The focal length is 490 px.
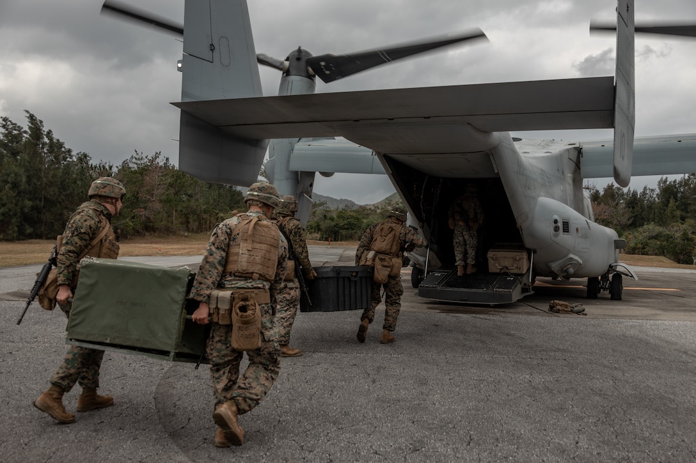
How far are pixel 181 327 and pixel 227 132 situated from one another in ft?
12.0

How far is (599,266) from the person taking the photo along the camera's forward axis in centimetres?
1020

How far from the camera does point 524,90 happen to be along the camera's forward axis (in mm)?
4637

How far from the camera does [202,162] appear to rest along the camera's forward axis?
604 centimetres

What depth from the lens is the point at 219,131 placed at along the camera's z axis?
20.4ft

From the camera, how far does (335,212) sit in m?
44.0

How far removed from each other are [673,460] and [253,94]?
579cm

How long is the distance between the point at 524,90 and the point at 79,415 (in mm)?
4567

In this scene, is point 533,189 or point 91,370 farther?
point 533,189

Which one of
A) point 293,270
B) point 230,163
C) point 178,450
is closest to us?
point 178,450

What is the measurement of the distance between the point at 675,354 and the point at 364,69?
6.46m

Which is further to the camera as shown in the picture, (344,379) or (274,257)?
(344,379)

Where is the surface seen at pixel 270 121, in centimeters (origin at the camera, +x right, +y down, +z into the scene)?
(-92, -131, 586)

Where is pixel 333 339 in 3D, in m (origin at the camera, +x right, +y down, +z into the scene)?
(-0.18, 1.34, 6.13)

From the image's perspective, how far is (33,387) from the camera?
3.99m

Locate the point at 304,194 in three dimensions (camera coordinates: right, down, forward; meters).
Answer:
(-0.94, -0.79, 10.55)

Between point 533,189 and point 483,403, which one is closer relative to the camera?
point 483,403

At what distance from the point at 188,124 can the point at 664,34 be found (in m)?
6.36

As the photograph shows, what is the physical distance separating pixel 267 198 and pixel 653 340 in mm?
5653

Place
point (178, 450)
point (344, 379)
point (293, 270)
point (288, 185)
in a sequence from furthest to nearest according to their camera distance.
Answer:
point (288, 185) → point (293, 270) → point (344, 379) → point (178, 450)

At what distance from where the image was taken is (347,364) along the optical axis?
496 cm

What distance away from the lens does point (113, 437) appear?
314 cm

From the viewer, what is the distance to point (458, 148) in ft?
22.0
